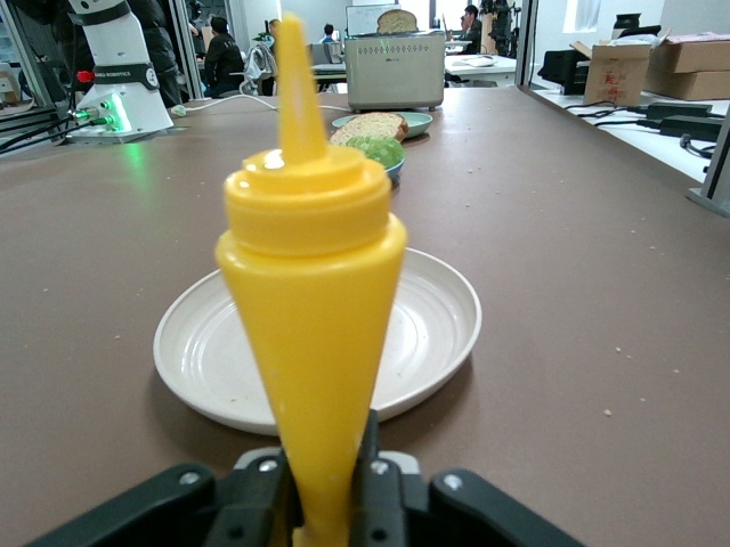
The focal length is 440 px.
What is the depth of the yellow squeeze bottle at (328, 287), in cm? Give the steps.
True size ≈ 3.3 cm
Edge pixels: (220, 266), (393, 300)
Size in the image = √((393 - 220)² + (300 - 266)²) = 176 px
Distance from the camera = focal length · true size / size in the image = 440 · 3.3 / 176 = 8.2 cm
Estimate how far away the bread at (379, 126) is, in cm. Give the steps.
True size ≈ 10.8 cm
Edge pixels: (338, 129), (408, 125)
Size in the image = √((408 - 338)² + (129 - 125)²) = 70 px
Distance from the camera = focal length · true size / size in the image = 440 · 10.8 / 70 = 67.9 cm
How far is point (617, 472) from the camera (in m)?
0.19
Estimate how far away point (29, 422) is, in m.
0.24
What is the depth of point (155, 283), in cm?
37.4
